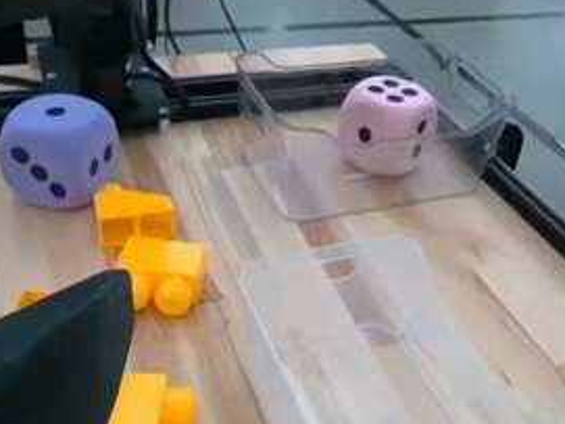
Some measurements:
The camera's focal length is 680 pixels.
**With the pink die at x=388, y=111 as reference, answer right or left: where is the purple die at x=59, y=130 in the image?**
left

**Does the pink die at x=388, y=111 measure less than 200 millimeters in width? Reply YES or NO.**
YES

